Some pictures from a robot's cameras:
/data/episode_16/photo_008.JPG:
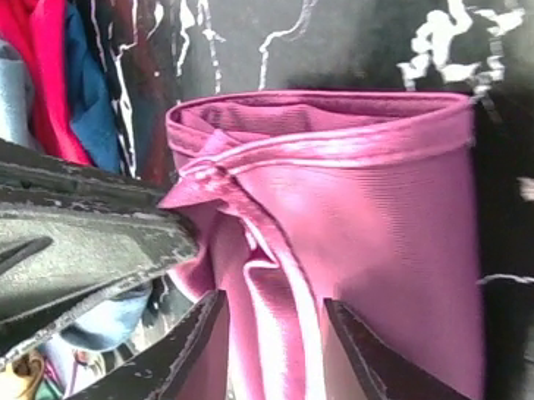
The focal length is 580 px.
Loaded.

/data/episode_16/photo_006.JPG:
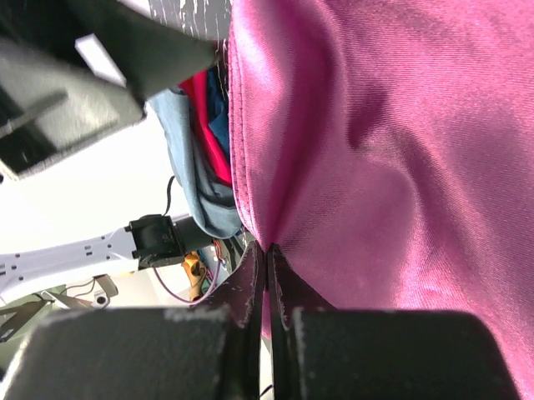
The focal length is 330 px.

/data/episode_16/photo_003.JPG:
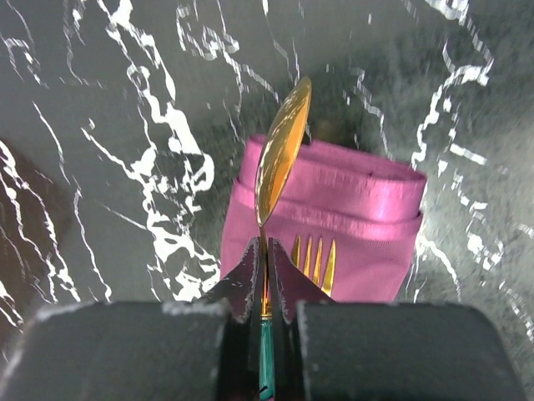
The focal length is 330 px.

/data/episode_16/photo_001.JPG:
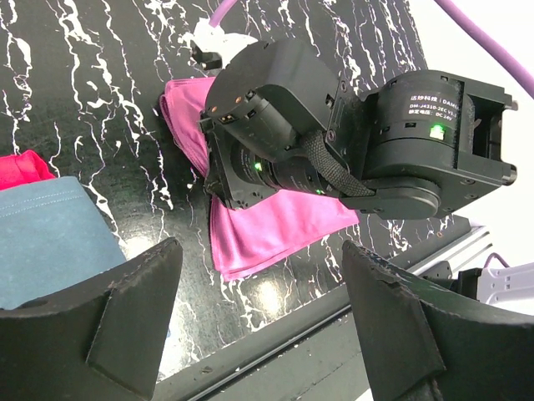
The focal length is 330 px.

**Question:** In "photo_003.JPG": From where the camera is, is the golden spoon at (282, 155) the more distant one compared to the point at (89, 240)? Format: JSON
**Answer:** {"answer": false}

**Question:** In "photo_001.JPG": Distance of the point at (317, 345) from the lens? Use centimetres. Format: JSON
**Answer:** {"answer_cm": 45.5}

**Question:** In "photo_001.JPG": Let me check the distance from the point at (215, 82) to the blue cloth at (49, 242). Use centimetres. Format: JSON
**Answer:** {"answer_cm": 18.9}

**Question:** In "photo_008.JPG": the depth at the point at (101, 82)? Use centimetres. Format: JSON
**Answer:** {"answer_cm": 28.0}

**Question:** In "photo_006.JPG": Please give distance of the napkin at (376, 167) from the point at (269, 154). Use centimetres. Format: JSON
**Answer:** {"answer_cm": 4.5}

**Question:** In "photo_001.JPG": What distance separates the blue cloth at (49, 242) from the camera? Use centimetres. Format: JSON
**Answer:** {"answer_cm": 26.2}

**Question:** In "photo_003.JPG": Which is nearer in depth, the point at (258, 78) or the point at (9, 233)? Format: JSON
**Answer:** {"answer": "point at (258, 78)"}

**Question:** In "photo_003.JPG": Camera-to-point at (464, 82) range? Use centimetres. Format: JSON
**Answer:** {"answer_cm": 15.0}

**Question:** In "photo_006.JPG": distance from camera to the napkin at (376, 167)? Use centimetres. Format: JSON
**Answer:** {"answer_cm": 13.6}

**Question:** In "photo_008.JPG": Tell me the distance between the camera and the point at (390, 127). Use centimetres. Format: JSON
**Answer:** {"answer_cm": 10.5}

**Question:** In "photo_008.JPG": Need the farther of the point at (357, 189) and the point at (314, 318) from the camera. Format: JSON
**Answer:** {"answer": "point at (314, 318)"}

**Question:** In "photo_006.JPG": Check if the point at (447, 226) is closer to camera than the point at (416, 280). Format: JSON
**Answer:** {"answer": true}

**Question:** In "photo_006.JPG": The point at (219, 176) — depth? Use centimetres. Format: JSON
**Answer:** {"answer_cm": 37.6}

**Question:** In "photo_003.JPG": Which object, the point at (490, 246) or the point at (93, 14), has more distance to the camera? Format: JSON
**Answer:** {"answer": "point at (93, 14)"}

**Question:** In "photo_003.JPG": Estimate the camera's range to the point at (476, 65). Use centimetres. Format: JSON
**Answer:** {"answer_cm": 14.7}

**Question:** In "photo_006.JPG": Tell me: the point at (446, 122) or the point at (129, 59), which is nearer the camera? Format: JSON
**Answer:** {"answer": "point at (446, 122)"}

